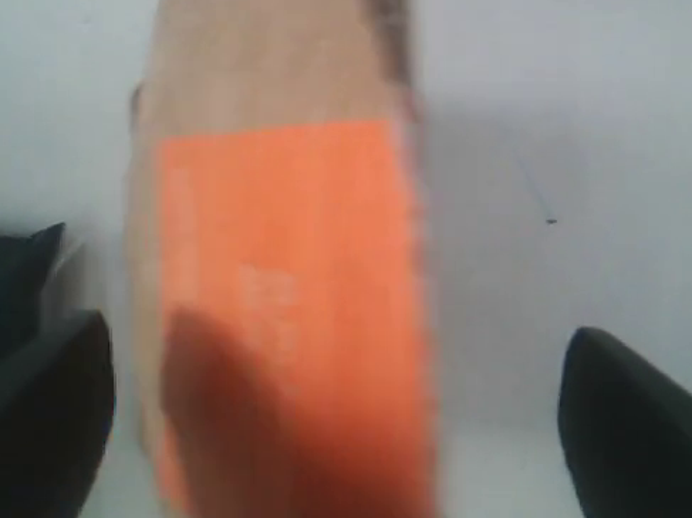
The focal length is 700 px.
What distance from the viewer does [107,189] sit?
0.746 feet

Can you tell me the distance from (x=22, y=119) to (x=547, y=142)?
0.182 m

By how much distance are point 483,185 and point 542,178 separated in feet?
0.075

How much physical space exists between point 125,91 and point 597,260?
0.584ft

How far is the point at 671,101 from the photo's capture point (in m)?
0.265

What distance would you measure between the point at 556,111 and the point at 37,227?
18.5cm

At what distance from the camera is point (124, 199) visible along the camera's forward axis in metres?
0.228

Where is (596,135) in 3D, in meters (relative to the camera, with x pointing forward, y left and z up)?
(0.261, -0.094, 0.047)

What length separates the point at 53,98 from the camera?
225 mm

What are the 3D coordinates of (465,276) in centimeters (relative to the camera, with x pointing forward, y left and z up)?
(25.3, -4.3, -0.6)

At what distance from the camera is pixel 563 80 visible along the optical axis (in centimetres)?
25.9

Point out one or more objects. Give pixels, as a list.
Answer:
- pouch (282, 324)

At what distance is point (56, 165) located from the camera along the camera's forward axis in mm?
225

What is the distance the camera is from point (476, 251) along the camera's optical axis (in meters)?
0.253

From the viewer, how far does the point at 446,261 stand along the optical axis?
252 millimetres
